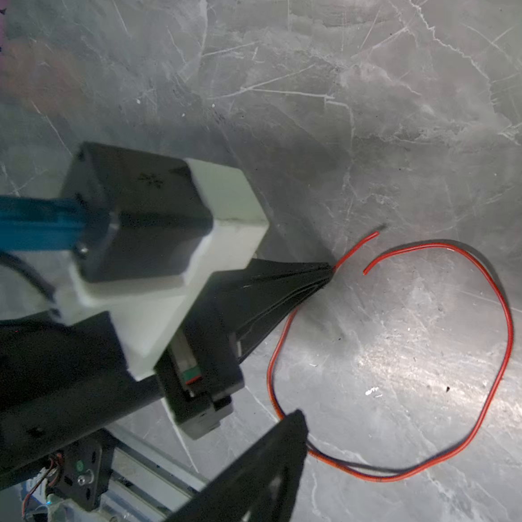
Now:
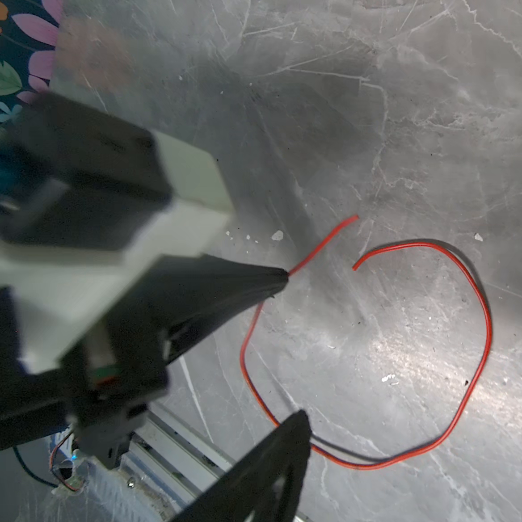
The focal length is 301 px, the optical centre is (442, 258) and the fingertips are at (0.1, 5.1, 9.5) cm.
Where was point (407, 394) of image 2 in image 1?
[391, 405]
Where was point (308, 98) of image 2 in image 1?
[273, 118]
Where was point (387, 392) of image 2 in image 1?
[371, 405]
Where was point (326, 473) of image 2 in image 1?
[316, 490]
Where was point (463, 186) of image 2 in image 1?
[432, 198]
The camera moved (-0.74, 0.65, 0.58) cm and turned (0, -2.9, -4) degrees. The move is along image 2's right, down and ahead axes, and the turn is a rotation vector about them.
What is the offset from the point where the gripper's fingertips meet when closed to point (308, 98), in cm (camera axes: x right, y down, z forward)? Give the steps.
In image 1: (273, 118)
Lens distortion: small, but non-square pixels can throw off triangulation
Depth by eye ≈ 25.2 cm
Right of the camera ≈ -11.3 cm
Down from the camera ≈ -12.5 cm
From the fingertips = (right, down, depth) − fingertips = (-11.3, -12.5, 25.2) − (0.1, 5.1, 9.5) = (-11.4, -17.6, 15.7) cm
If I closed now, would that point be between the fingertips? no
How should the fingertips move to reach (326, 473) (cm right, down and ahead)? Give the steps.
In image 1: (316, 490)
Lens distortion: small
With the camera's turn undone = (316, 490) rotated by (0, 2.9, 4) degrees = (318, 477)
Disparity in x = 318 − 326 = -8 px, too small to triangulate
Depth by eye ≈ 23.0 cm
Right of the camera ≈ -8.9 cm
Down from the camera ≈ 15.4 cm
From the fingertips = (right, down, depth) − fingertips = (-8.9, 15.4, 23.0) − (0.1, 5.1, 9.5) = (-9.0, 10.3, 13.5) cm
If I closed now, would that point be between the fingertips? no
